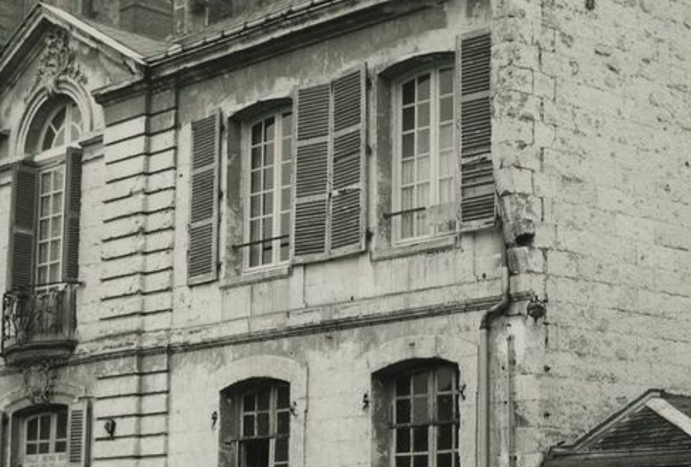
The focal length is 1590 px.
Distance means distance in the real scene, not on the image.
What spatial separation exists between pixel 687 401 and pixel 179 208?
20.1ft

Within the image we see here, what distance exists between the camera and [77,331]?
18251 mm

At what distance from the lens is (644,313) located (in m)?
14.1

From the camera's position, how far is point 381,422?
47.5 ft

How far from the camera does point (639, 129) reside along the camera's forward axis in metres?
14.6

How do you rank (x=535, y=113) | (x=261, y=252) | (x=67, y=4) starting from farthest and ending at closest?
(x=67, y=4), (x=261, y=252), (x=535, y=113)

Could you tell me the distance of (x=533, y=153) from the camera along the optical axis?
13.6 m

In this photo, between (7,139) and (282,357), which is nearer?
(282,357)

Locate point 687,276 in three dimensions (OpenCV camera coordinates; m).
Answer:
(3.17, 0.40, 14.58)

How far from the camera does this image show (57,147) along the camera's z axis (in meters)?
19.3

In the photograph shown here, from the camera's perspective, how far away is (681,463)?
11.9 m

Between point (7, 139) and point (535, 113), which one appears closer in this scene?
point (535, 113)

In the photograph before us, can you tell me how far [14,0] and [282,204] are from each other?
2268cm

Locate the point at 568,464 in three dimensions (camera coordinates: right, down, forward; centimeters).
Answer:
(181, 188, 1277)

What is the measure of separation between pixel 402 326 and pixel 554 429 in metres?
1.87

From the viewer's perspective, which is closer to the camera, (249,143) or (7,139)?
(249,143)

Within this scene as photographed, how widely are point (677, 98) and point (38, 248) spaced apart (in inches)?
324

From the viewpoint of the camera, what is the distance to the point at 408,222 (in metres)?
14.8

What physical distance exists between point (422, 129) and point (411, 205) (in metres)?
0.73

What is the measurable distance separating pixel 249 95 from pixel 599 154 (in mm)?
4176

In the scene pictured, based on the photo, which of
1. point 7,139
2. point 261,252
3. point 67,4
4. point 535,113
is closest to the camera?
point 535,113

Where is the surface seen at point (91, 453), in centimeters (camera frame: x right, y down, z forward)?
(-281, 244, 1764)

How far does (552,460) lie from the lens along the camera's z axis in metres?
13.0
